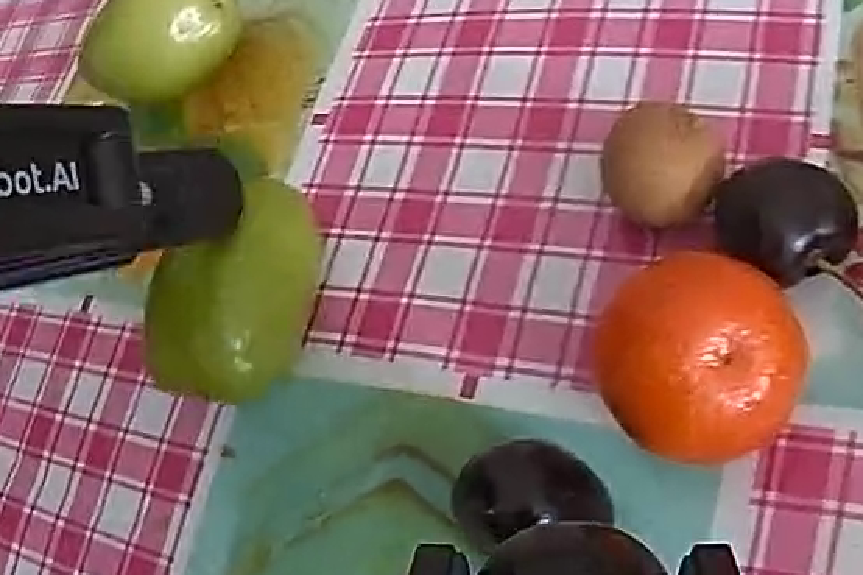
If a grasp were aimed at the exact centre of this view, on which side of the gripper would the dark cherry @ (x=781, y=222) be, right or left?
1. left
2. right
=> 2.
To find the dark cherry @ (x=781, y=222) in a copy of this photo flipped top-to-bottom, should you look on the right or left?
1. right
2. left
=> 1.
